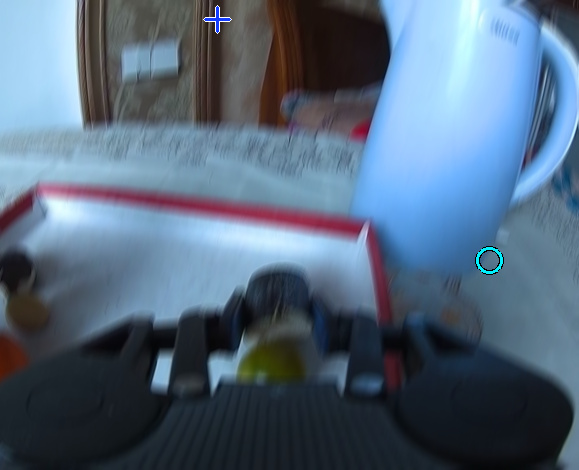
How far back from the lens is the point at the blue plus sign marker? The point at the blue plus sign marker sits 796 millimetres from the camera.
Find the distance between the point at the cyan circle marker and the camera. The distance between the camera and the point at the cyan circle marker comes out to 253 millimetres.
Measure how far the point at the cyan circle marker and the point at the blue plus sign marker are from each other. A straight line from the point at the cyan circle marker to the point at the blue plus sign marker would be 1011 millimetres long.
